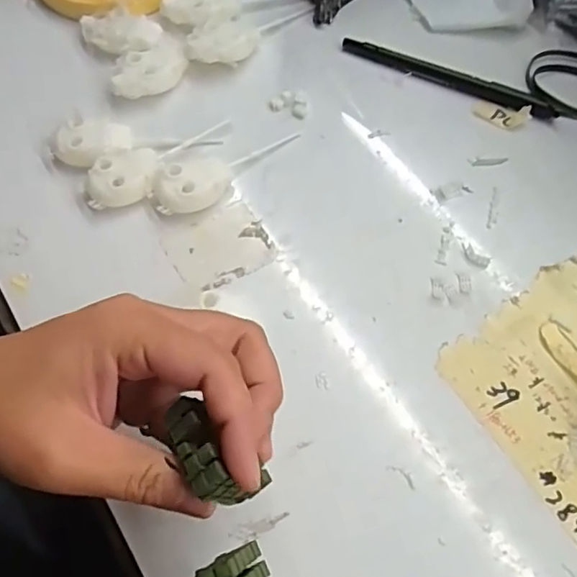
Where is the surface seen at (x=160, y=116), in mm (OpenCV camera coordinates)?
(-79, -107, 357)

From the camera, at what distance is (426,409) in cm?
28.4

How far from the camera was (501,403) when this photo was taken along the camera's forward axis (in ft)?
0.940

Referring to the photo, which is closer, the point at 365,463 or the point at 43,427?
the point at 43,427

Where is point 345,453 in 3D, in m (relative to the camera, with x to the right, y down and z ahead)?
(0.027, 0.079, 0.274)

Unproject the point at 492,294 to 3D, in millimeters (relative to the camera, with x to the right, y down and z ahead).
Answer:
(111, 3, 312)

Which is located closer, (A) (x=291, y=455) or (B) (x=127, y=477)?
(B) (x=127, y=477)

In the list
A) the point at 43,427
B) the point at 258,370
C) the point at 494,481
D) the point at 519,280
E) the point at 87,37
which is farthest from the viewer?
the point at 87,37

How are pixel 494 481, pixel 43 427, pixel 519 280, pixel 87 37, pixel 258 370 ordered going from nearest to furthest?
pixel 43 427 → pixel 258 370 → pixel 494 481 → pixel 519 280 → pixel 87 37

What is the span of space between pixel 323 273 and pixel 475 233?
0.302 ft

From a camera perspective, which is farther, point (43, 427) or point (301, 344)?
point (301, 344)

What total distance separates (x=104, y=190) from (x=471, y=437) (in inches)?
9.17

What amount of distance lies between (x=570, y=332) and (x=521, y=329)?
26 mm

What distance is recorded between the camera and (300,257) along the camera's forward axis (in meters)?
0.321

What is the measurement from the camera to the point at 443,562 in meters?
0.253

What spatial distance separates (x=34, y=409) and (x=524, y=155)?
12.19 inches

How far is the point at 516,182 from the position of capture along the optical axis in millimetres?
346

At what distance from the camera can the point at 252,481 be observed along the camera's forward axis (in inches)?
7.44

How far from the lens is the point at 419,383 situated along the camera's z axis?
289 millimetres

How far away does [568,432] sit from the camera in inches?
11.01

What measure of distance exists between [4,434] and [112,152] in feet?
0.619

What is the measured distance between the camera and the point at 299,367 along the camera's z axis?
29.1 cm

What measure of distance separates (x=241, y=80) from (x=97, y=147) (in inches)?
4.20
